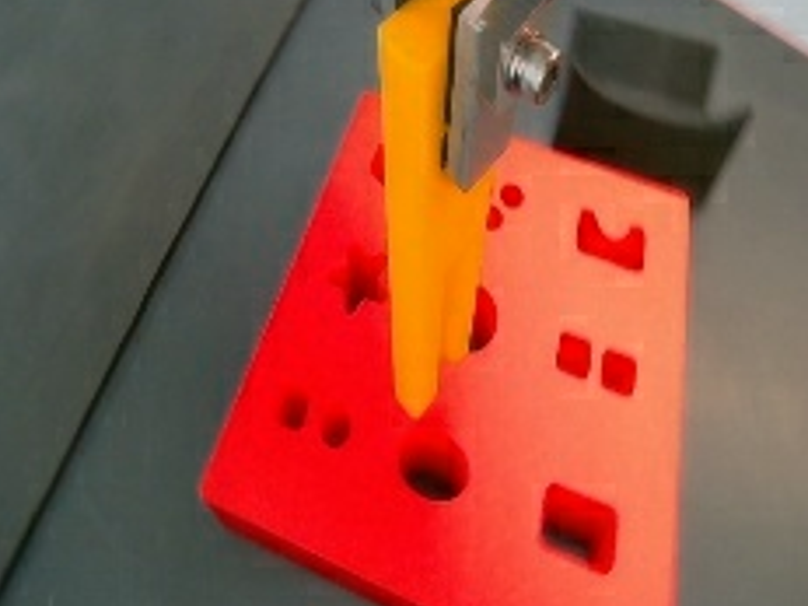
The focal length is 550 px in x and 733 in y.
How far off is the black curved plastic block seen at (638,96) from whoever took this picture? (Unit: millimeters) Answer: About 460 mm.
